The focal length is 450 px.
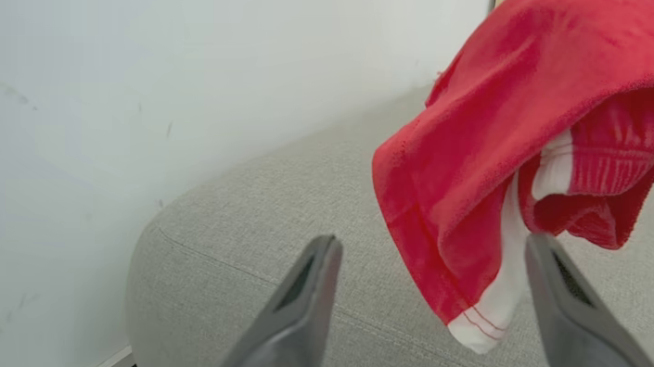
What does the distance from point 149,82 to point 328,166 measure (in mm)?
238

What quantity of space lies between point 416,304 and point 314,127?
1.867ft

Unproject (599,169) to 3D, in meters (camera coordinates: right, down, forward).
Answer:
(0.090, -0.005, 0.137)

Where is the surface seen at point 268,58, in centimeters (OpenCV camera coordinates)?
(-8.5, -19.0, 73.6)

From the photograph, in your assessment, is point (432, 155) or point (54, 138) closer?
point (432, 155)

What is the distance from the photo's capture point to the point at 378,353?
0.337 meters

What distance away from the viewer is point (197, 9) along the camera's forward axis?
2.015ft

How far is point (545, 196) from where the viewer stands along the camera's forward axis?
0.162 metres

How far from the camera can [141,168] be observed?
610 mm

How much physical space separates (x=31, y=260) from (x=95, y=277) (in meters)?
0.079

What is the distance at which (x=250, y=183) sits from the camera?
0.511m

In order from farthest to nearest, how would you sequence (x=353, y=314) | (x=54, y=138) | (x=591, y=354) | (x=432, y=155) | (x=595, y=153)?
(x=54, y=138) → (x=353, y=314) → (x=432, y=155) → (x=595, y=153) → (x=591, y=354)

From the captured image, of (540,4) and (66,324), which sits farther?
(66,324)

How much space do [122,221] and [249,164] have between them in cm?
17.5

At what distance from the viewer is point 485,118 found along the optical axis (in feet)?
0.537

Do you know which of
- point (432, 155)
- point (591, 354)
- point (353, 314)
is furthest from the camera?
point (353, 314)

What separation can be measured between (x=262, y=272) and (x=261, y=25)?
428 millimetres

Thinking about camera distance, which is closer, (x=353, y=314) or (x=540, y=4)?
(x=540, y=4)

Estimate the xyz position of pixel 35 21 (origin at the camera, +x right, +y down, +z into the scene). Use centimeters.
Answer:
(-26.6, -14.9, 47.8)

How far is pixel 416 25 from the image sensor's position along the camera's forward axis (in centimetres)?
109.1

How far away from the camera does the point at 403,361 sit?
326 millimetres

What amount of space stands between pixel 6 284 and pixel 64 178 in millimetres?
121

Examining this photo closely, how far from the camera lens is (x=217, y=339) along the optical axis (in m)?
0.414
